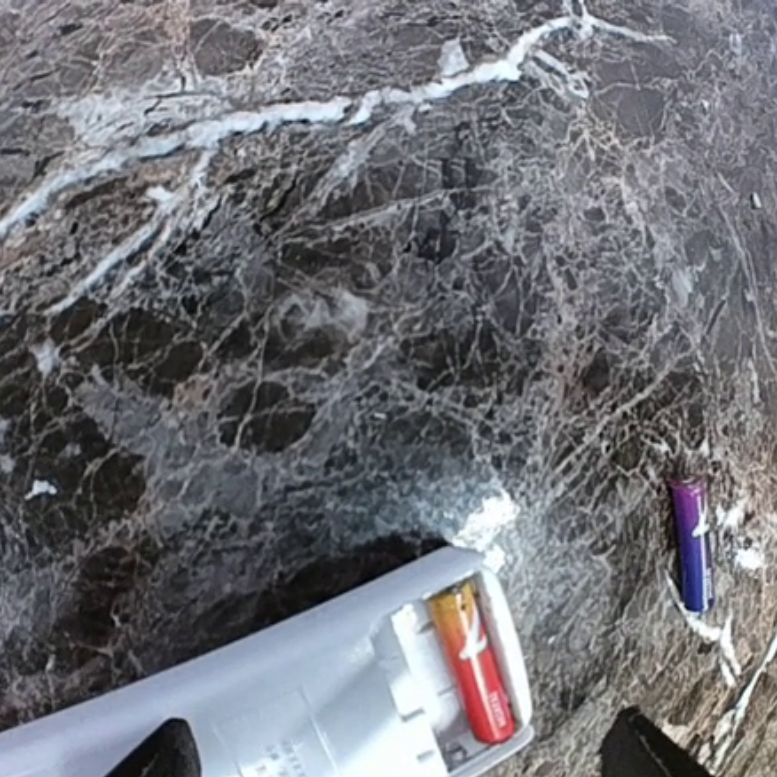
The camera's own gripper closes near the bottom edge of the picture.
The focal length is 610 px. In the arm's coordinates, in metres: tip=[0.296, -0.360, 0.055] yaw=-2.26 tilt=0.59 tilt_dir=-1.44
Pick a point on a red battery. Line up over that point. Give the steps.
Red battery: pixel (453, 611)
Where the gripper would land: (357, 702)
Gap right in the picture ≈ 0.023 m
Gap up in the picture ≈ 0.015 m
Picture right, in the arm's axes = (cos(yaw), sin(yaw)) = (cos(-2.26), sin(-2.26)) = (-0.636, -0.772)
Picture up, in the arm's axes = (-sin(yaw), cos(yaw)) = (0.772, -0.636)
Move = gap right × picture right + gap up × picture up = 0.023 × (-0.636, -0.772) + 0.015 × (0.772, -0.636) = (-0.003, -0.027) m
New position = tip + move = (0.296, -0.360) + (-0.003, -0.027) = (0.293, -0.387) m
Distance to move = √((-0.003)² + (-0.027)²) = 0.027 m
Lined up before the move (within 0.02 m)? 0.027 ≥ 0.02, so no
